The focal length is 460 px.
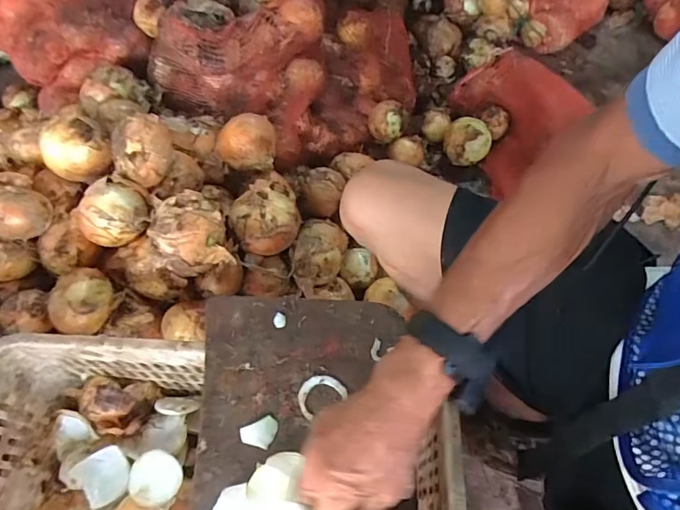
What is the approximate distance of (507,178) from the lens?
0.941 metres

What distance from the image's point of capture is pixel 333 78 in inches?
34.88

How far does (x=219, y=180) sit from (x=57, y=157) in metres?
0.230

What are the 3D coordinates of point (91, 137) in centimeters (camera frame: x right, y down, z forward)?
(-34.3, -16.3, 64.2)

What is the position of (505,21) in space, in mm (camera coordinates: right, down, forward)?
(372, -523, 1041)

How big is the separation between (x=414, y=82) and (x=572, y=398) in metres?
0.722

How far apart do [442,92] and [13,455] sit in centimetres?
99.7

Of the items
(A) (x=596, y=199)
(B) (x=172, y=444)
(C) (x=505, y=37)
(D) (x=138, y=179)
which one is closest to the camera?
(A) (x=596, y=199)

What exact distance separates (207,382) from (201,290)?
222 mm

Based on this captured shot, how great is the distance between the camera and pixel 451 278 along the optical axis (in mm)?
372

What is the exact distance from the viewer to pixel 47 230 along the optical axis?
0.636 m

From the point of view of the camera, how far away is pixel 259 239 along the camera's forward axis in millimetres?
672

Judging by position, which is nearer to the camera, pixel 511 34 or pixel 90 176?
pixel 90 176

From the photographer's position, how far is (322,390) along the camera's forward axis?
1.533 feet

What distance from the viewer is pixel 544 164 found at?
332mm

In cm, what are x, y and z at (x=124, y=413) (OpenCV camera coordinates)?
(-27.2, 20.0, 58.6)

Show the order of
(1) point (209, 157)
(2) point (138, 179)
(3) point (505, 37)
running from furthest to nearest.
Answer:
(3) point (505, 37) > (1) point (209, 157) > (2) point (138, 179)

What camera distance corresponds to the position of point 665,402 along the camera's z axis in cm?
32.7

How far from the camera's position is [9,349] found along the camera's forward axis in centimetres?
51.2

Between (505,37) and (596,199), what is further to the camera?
(505,37)

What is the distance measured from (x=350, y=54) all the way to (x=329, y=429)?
2.419 feet

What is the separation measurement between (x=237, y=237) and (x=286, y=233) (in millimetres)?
72
